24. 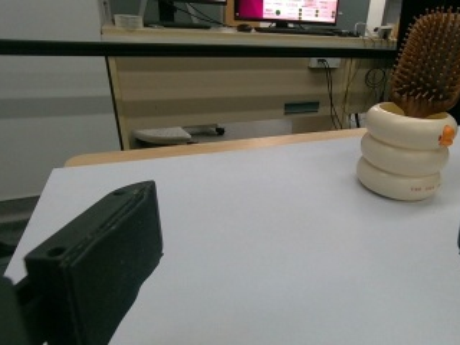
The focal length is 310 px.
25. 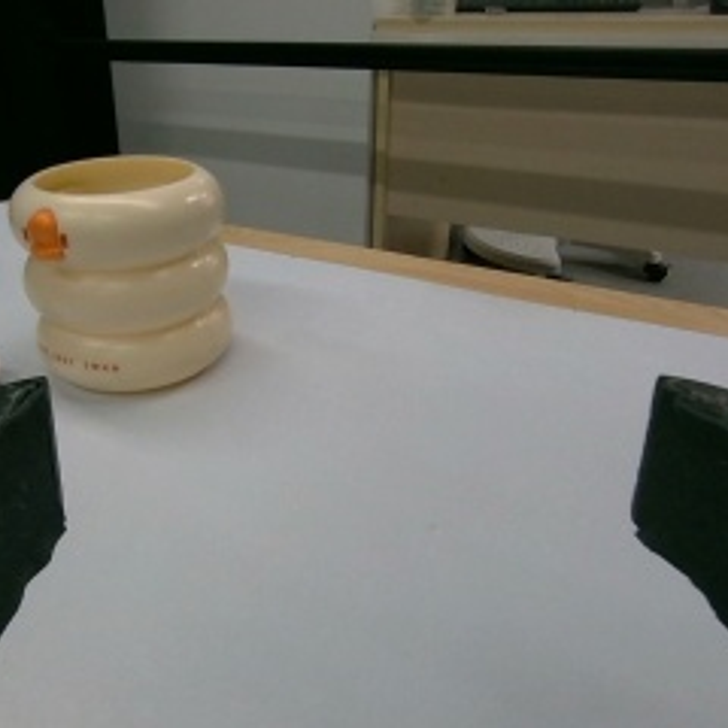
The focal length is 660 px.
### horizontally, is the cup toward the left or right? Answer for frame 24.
right

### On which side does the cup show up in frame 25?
left

